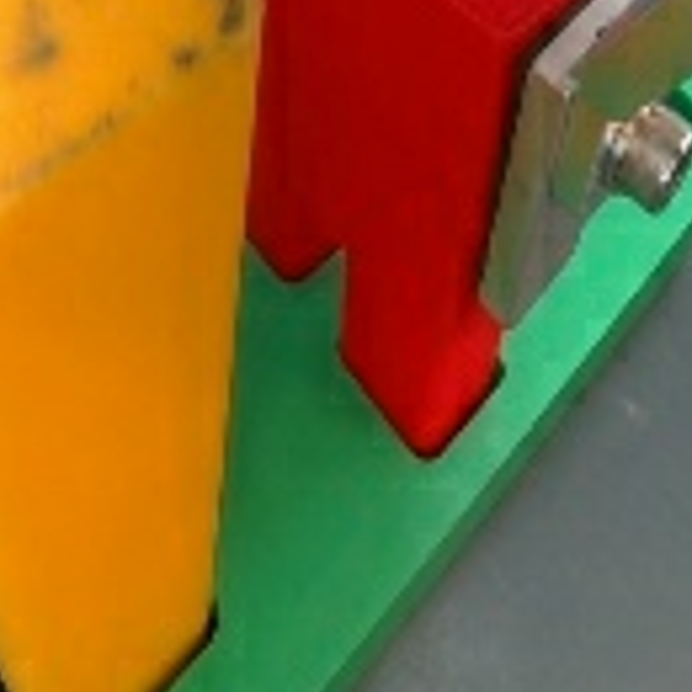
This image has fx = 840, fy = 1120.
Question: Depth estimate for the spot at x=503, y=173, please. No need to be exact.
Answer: approximately 5 in

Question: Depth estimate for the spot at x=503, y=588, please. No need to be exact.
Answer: approximately 8 in

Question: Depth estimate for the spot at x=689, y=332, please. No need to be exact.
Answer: approximately 10 in

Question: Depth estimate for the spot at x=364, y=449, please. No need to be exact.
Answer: approximately 6 in

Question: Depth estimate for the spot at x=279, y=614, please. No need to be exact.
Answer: approximately 6 in

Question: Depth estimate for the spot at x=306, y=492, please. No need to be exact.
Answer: approximately 6 in

